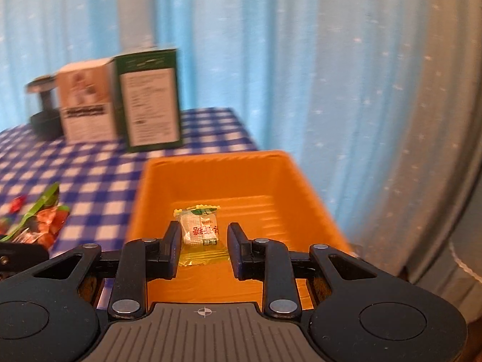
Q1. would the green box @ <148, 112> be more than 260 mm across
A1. nope

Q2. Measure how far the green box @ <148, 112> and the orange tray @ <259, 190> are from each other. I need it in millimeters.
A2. ~262 mm

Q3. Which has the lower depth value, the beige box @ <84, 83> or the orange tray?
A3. the orange tray

